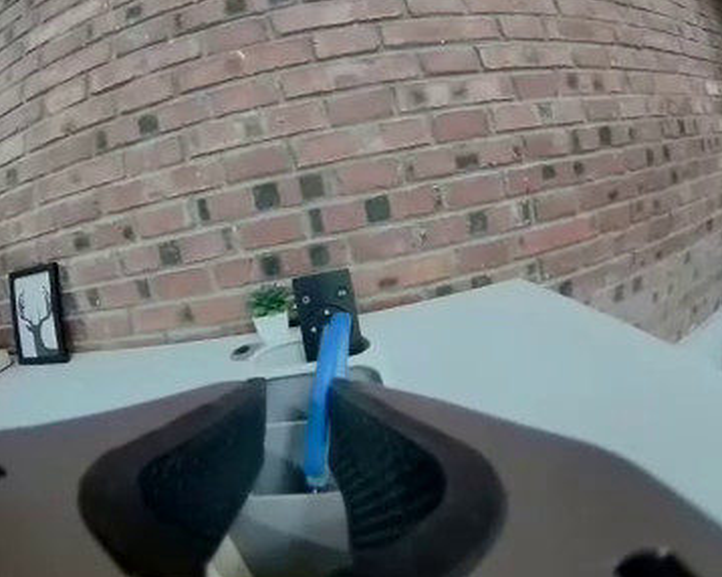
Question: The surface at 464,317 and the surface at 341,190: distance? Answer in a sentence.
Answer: The straight-line distance between the surface at 464,317 and the surface at 341,190 is 27.9 centimeters.

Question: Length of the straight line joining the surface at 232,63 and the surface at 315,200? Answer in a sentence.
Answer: The surface at 232,63 and the surface at 315,200 sit about 28.3 centimeters from each other.

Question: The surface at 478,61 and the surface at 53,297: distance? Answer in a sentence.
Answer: The distance from the surface at 478,61 to the surface at 53,297 is 94.9 centimeters.

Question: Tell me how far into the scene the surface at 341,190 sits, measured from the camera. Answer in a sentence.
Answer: Measured from the camera, the surface at 341,190 is 49.1 centimeters away.

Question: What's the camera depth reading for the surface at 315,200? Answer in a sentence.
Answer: The distance from the camera to the surface at 315,200 is 48.8 centimeters.

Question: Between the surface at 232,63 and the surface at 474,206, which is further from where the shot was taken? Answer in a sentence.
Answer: In this photo, of the surface at 474,206 and the surface at 232,63, the more distant one is the surface at 474,206.

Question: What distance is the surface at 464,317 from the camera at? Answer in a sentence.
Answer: The surface at 464,317 sits 47.2 centimeters from the camera.

